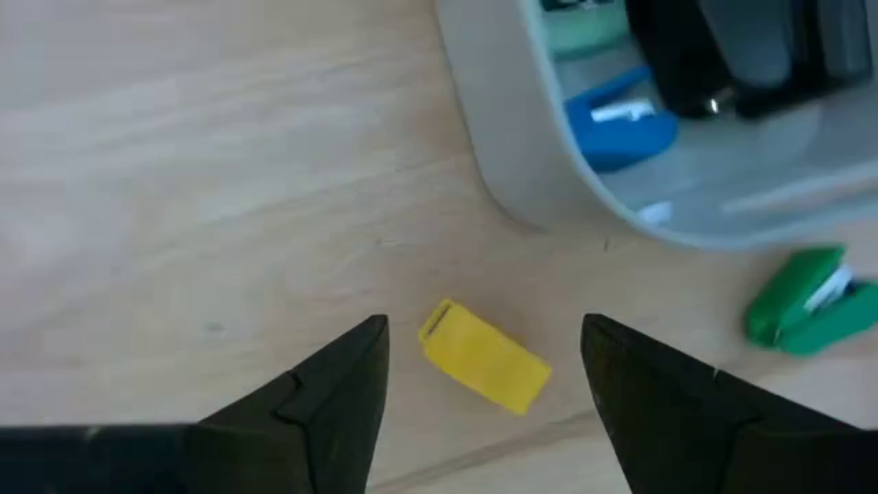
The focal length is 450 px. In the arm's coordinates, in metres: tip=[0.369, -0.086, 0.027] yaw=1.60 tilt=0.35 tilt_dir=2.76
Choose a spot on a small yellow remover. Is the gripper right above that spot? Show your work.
Small yellow remover: at (483, 358)
Where the gripper would land: (469, 316)
Error right in the image: about 0.004 m
Error up in the image: about -0.012 m
Image right, in the arm's axes = (cos(yaw), sin(yaw)) = (cos(1.60), sin(1.60)) = (-0.029, 1.000)
Image up, in the arm's axes = (-sin(yaw), cos(yaw)) = (-1.000, -0.029)
Move = error right * image right + error up * image up = 0.004 * (-0.029, 1.000) + (-0.012) * (-1.000, -0.029) = (0.012, 0.004) m
Goal = tip + move = (0.369, -0.086) + (0.012, 0.004) = (0.381, -0.082) m
Distance to move = sqrt(0.012^2 + 0.004^2) = 0.013 m
Lined up (within 0.02 m)? 0.013 < 0.02, so yes
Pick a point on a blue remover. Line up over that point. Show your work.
Blue remover: at (620, 126)
Where the gripper would land: (469, 316)
Error right in the image: about 0.044 m
Error up in the image: about 0.055 m
Image right, in the arm's axes = (cos(yaw), sin(yaw)) = (cos(1.60), sin(1.60)) = (-0.029, 1.000)
Image up, in the arm's axes = (-sin(yaw), cos(yaw)) = (-1.000, -0.029)
Move = error right * image right + error up * image up = 0.044 * (-0.029, 1.000) + 0.055 * (-1.000, -0.029) = (-0.056, 0.042) m
Goal = tip + move = (0.369, -0.086) + (-0.056, 0.042) = (0.313, -0.044) m
Distance to move = sqrt((-0.056)^2 + 0.042^2) = 0.070 m
Already lined up (within 0.02 m)? 0.070 >= 0.02, so no
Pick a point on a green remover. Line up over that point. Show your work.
Green remover: at (812, 298)
Where the gripper would land: (469, 316)
Error right in the image: about 0.115 m
Error up in the image: about 0.002 m
Image right, in the arm's axes = (cos(yaw), sin(yaw)) = (cos(1.60), sin(1.60)) = (-0.029, 1.000)
Image up, in the arm's axes = (-sin(yaw), cos(yaw)) = (-1.000, -0.029)
Move = error right * image right + error up * image up = 0.115 * (-0.029, 1.000) + 0.002 * (-1.000, -0.029) = (-0.005, 0.115) m
Goal = tip + move = (0.369, -0.086) + (-0.005, 0.115) = (0.364, 0.029) m
Distance to move = sqrt((-0.005)^2 + 0.115^2) = 0.115 m
Already lined up (within 0.02 m)? 0.115 >= 0.02, so no
